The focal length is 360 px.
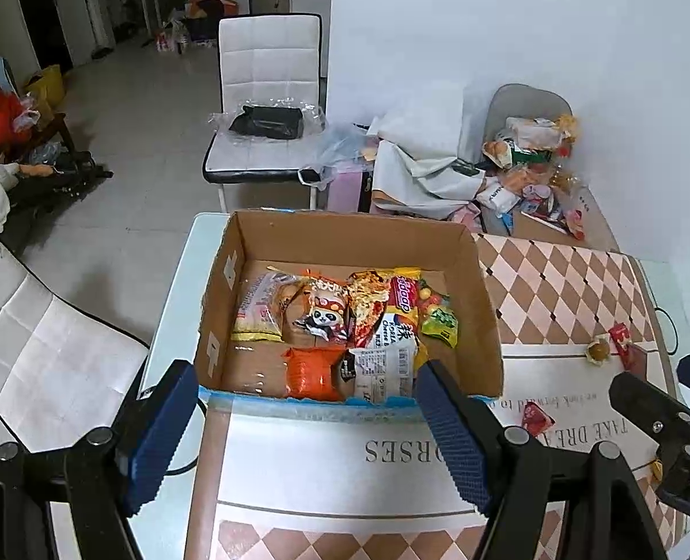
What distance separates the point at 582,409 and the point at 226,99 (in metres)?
1.478

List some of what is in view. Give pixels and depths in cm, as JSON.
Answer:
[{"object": "round bun", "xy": [598, 350], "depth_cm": 49.0}, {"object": "small red packet", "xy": [536, 418], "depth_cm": 43.2}, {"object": "table", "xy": [341, 472], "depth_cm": 38.5}, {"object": "cardboard box", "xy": [464, 300], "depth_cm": 47.5}]

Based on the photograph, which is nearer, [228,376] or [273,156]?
[228,376]

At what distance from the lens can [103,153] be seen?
1.740m

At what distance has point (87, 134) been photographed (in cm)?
185.8

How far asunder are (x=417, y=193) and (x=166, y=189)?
124.8cm

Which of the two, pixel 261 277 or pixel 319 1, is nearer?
pixel 261 277

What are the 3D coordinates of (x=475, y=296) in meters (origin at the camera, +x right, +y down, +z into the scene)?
(0.172, 0.023, 0.445)

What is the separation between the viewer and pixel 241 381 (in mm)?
429

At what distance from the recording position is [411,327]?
0.453m

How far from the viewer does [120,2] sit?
2749mm

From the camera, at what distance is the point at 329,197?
45.18 inches

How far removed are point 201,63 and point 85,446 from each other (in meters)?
3.336

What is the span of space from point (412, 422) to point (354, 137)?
0.920 meters

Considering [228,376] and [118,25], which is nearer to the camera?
[228,376]

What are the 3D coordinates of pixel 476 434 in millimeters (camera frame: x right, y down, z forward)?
(33, 38, 77)

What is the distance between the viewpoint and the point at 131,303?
1.218 metres

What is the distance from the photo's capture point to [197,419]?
0.398 m
